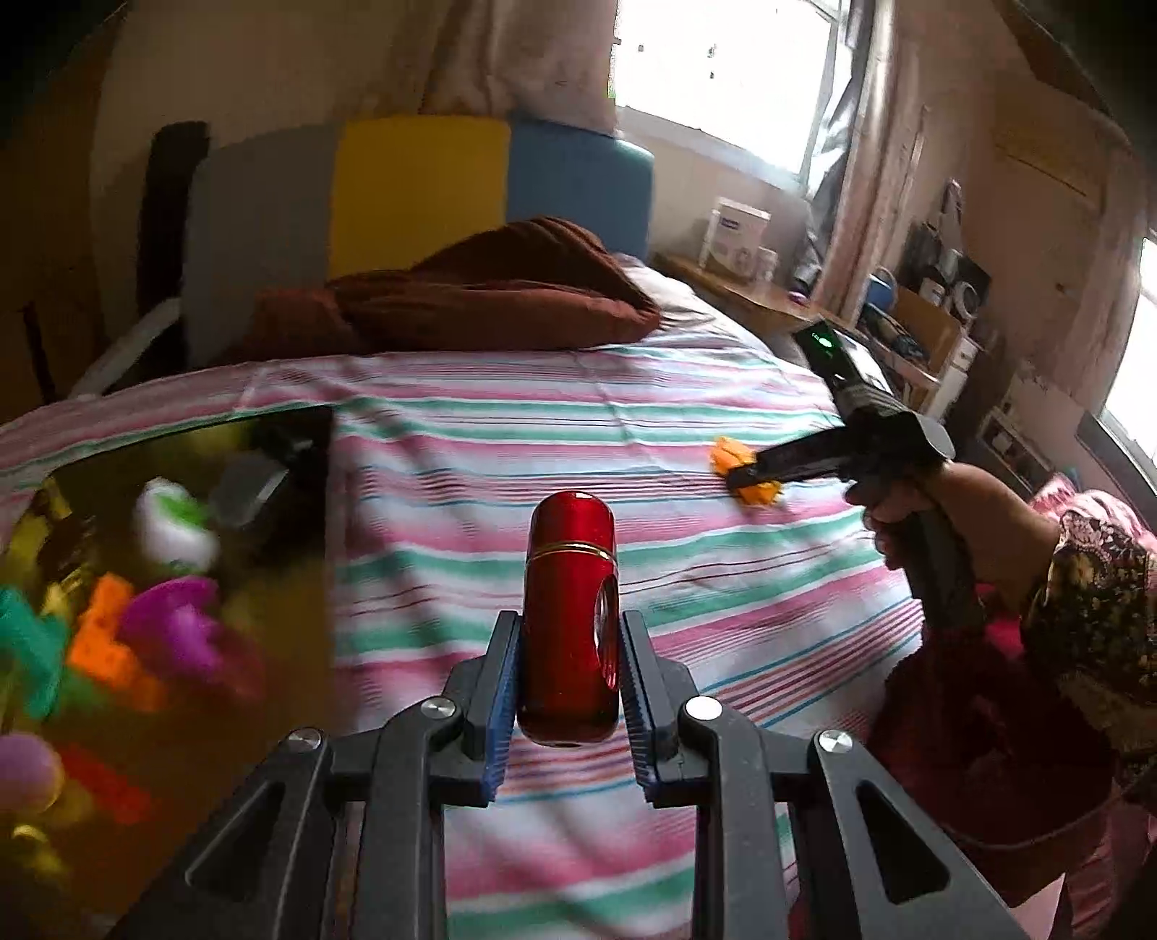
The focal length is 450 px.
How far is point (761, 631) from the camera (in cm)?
24.5
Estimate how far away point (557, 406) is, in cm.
40.3
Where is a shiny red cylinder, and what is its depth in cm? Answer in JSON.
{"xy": [572, 615], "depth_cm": 10.9}
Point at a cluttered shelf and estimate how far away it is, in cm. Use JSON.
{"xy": [890, 319], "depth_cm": 141.2}
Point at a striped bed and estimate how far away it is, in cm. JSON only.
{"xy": [579, 449], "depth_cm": 35.7}
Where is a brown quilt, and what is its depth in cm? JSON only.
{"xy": [478, 297], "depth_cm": 44.5}
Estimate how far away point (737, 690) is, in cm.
21.0
